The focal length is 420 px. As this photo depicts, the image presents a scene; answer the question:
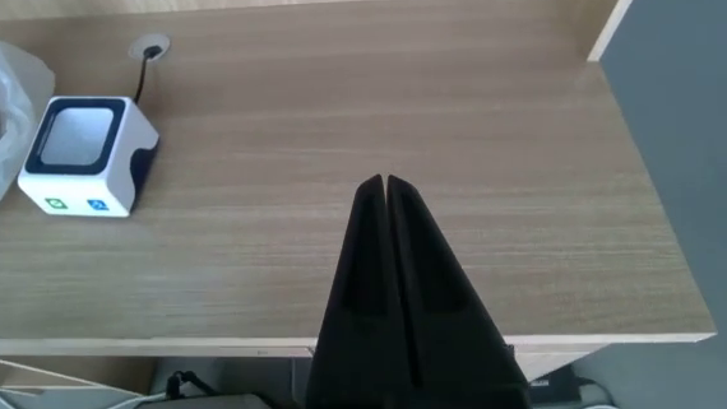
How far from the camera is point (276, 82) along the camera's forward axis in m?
0.495

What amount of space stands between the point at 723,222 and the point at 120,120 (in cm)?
146.1

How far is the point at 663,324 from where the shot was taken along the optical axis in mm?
338

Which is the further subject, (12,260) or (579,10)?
(579,10)

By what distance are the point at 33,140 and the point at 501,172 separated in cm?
46.5

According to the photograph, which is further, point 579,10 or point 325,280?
point 579,10

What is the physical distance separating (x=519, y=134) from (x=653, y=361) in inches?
32.84

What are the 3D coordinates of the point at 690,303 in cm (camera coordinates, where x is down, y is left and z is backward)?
(8.1, -26.5, -34.6)

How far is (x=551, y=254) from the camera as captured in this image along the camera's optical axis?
1.235 ft

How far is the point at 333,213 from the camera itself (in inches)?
15.65

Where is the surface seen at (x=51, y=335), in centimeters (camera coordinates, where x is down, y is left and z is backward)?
(10.8, 25.7, -33.1)

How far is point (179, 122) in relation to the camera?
0.459 metres

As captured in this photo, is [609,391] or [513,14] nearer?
[513,14]

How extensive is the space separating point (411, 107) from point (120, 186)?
308mm

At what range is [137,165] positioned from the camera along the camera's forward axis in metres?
0.403

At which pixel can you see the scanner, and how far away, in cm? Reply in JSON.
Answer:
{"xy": [83, 156], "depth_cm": 37.2}

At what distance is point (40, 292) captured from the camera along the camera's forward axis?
1.155ft

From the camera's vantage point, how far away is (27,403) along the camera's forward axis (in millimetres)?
912
